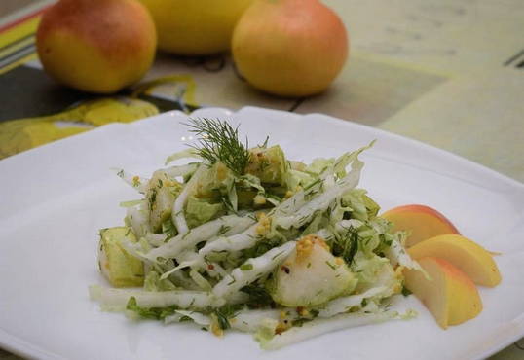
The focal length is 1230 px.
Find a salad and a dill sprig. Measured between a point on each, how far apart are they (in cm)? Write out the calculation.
Salad: pixel (253, 244), depth ≈ 62.9 cm
Dill sprig: pixel (220, 143), depth ≈ 65.8 cm
Difference in the image plane ≈ 5.6 cm
Depth difference = 65.8 − 62.9 = 2.9 cm
Distance = √(difference in the image plane² + depth difference²) = √(5.6² + 2.9²) = 6.3 cm
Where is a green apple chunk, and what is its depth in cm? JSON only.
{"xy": [311, 275], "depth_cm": 60.5}
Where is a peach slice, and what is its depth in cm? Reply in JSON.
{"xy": [461, 257], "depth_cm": 63.8}
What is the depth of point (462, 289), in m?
0.61
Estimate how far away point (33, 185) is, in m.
0.72
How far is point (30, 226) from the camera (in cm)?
68.5
